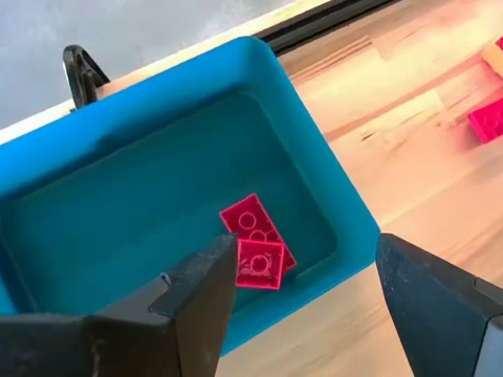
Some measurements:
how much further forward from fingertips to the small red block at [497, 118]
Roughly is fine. 21cm.
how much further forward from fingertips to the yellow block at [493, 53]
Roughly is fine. 26cm.
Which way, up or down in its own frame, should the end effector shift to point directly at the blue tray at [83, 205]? Down.
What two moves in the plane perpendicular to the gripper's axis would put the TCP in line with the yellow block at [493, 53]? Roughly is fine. 19cm to the right and 7cm up.
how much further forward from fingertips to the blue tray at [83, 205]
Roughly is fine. 16cm.
